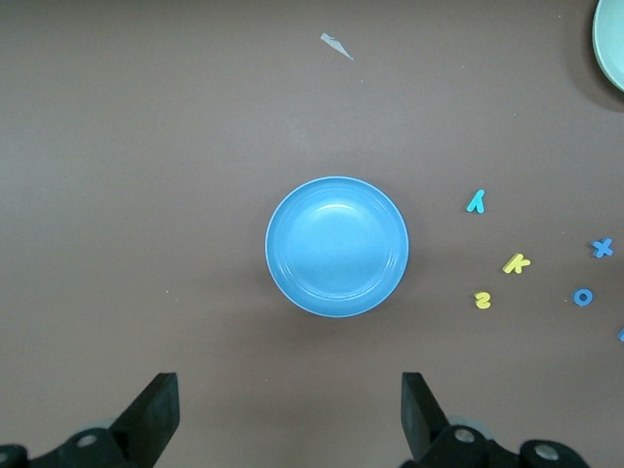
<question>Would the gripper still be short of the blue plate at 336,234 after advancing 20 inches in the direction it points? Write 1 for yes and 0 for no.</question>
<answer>0</answer>
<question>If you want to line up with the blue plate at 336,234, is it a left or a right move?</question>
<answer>Right</answer>
